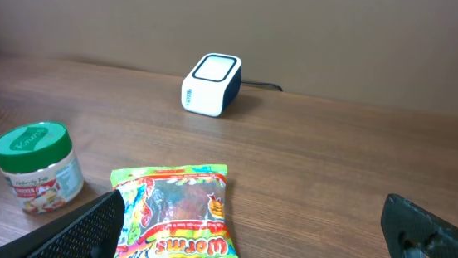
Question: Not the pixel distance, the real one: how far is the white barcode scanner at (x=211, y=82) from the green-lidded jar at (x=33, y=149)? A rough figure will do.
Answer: Around 289 mm.

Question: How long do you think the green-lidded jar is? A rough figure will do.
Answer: It's about 99 mm long.

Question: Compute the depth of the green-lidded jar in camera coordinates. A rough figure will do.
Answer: Maybe 270 mm.

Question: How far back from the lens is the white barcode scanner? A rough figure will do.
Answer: 504 mm, roughly.

